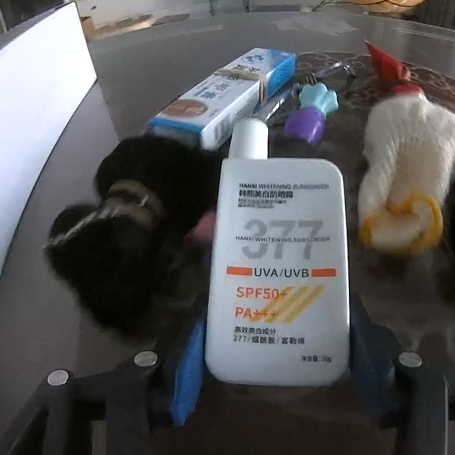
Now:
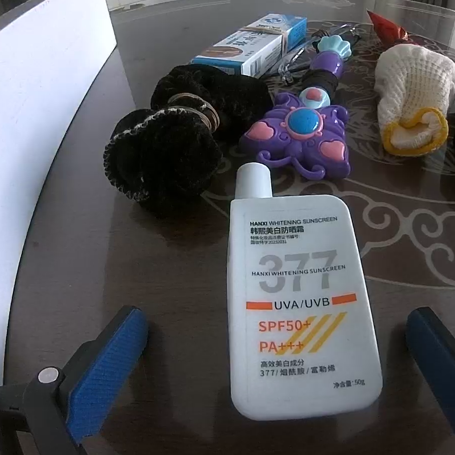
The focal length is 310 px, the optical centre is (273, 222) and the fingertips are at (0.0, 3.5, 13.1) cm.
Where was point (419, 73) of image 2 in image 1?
[414, 144]
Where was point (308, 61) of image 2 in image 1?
[289, 112]
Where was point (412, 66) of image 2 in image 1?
[407, 133]
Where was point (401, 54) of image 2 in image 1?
[395, 116]
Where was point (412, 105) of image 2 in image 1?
[402, 184]
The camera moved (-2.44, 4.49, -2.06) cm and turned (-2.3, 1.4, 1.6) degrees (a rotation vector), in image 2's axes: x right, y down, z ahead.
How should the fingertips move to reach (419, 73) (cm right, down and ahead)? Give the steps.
Match in image 1: (414, 144)
Lens distortion: too large to triangulate
Depth ≈ 16.1 cm
Right of the camera ≈ 9.1 cm
Down from the camera ≈ -9.3 cm
Offset = (right, down, depth) - fingertips = (9.1, -9.3, 16.1) - (0.0, 3.5, 13.1) = (9.1, -12.8, 3.0) cm
If I closed now, would that point be between the fingertips? no
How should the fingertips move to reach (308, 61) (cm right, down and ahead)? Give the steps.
Match in image 1: (289, 112)
Lens distortion: too large to triangulate
Depth ≈ 22.0 cm
Right of the camera ≈ 2.7 cm
Down from the camera ≈ -12.7 cm
Offset = (right, down, depth) - fingertips = (2.7, -12.7, 22.0) - (0.0, 3.5, 13.1) = (2.7, -16.2, 8.9) cm
If I closed now, would that point be between the fingertips? no
